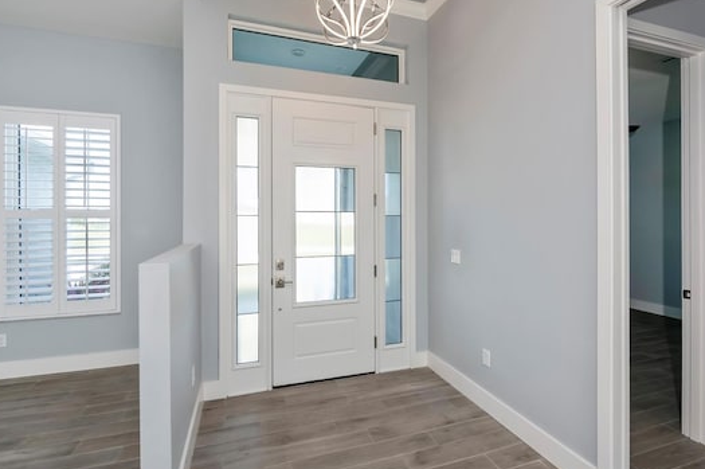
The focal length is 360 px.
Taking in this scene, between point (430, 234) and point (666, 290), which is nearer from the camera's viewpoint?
point (430, 234)

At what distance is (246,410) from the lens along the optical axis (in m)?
2.69

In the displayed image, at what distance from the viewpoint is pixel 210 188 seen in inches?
108

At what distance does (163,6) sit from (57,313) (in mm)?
2876

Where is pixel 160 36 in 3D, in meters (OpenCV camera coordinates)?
(-1.85, -1.90, 3.29)

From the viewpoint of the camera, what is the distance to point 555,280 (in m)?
2.13

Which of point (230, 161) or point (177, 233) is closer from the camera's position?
point (230, 161)

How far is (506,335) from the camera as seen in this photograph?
2.51 m

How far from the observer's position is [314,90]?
2.99 m

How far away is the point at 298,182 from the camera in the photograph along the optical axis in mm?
3028

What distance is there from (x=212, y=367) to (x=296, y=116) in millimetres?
2130

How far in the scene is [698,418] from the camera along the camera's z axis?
233 centimetres

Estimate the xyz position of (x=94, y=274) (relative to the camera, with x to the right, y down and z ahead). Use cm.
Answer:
(-244, 37, 336)

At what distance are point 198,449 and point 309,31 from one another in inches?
126

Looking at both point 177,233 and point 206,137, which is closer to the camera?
point 206,137

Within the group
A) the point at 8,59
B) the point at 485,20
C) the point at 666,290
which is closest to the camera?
the point at 485,20

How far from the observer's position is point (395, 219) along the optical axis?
133 inches

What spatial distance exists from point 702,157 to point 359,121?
2347 millimetres

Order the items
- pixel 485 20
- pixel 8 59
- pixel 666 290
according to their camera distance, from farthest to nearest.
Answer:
pixel 666 290, pixel 8 59, pixel 485 20

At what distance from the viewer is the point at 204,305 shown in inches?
110

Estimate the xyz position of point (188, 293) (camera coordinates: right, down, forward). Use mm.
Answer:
(-1019, 361, 2221)

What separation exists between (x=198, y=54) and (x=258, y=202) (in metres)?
1.23

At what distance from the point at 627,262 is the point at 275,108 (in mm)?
2574
